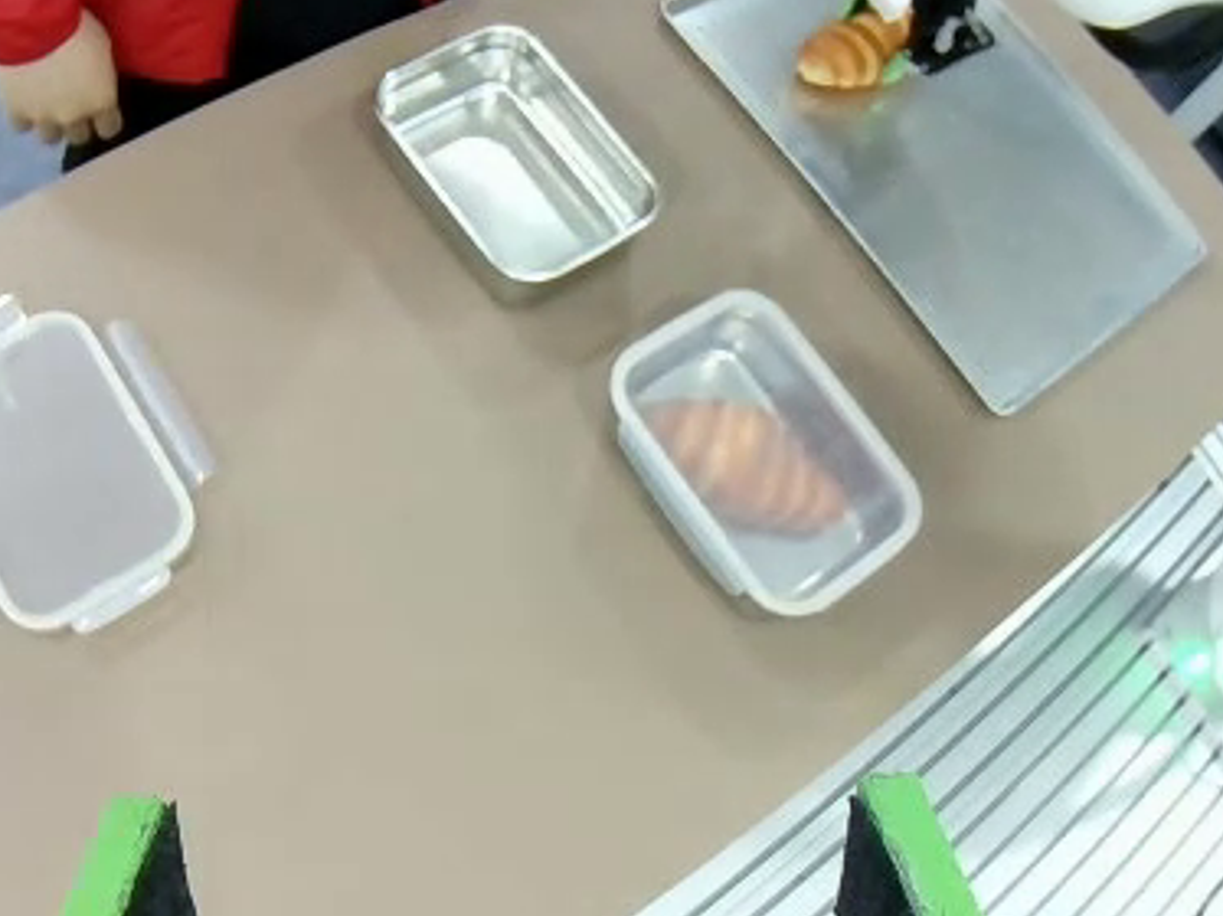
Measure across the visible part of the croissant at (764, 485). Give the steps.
Physical span ≈ 11.3 cm
Edge pixels: (690, 401), (807, 534)
Apparent span = √((807 - 690)² + (534 - 401)²) = 177 px
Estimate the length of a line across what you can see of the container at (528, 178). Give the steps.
Physical span ≈ 13.2 cm
Edge pixels: (435, 214), (588, 96)
Apparent span = √((588 - 435)² + (214 - 96)²) = 193 px
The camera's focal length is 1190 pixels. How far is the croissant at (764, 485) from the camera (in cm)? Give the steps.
Depth = focal length × physical span / apparent span = 1190 × 11.3 / 177 = 76.0 cm
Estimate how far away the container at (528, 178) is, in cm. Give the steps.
Depth = focal length × physical span / apparent span = 1190 × 13.2 / 193 = 81.4 cm
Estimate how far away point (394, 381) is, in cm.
73.5
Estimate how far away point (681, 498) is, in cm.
67.9
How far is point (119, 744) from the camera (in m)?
0.64
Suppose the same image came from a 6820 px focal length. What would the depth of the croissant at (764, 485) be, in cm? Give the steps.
Depth = focal length × physical span / apparent span = 6820 × 11.3 / 177 = 435.4 cm
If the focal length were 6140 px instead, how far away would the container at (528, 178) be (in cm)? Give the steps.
Depth = focal length × physical span / apparent span = 6140 × 13.2 / 193 = 419.9 cm
